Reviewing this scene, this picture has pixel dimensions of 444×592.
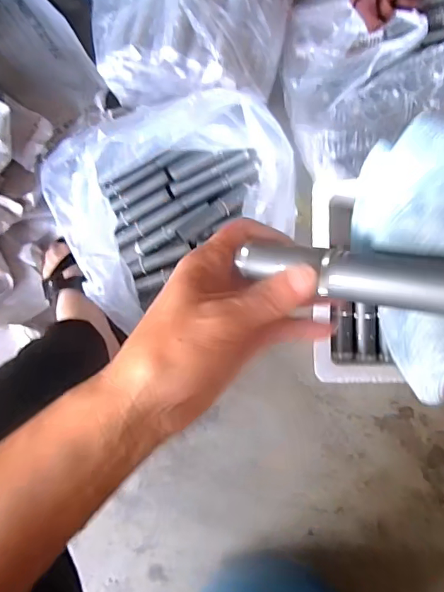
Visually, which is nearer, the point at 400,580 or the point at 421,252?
the point at 421,252

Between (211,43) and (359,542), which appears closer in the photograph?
(211,43)

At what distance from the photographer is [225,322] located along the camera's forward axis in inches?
9.32

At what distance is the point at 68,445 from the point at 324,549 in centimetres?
57.0

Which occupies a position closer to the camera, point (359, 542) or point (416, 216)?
point (416, 216)

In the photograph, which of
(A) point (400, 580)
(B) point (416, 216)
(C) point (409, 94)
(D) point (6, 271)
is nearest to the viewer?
(B) point (416, 216)

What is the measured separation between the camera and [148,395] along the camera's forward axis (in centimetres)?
23.7

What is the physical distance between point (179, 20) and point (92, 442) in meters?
0.56

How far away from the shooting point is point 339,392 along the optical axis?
2.227 ft

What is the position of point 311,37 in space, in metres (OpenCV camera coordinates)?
(0.131, -0.378, 0.641)

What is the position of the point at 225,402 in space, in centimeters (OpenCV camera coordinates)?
(0.7, 15.4, 71.4)

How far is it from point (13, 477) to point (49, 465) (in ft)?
0.06

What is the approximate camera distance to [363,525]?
683mm

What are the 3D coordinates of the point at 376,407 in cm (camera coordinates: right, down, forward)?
(22.2, 15.8, 67.1)

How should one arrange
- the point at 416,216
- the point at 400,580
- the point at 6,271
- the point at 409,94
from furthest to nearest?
the point at 6,271 → the point at 400,580 → the point at 409,94 → the point at 416,216

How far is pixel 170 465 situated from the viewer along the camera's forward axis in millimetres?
726

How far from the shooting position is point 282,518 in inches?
27.48

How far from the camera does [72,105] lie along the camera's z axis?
75.3cm

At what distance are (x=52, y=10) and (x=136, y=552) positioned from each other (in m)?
0.85

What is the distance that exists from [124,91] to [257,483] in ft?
2.03

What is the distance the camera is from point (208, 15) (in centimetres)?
60.4

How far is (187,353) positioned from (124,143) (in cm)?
48.0

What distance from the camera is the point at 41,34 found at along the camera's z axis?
2.481 ft
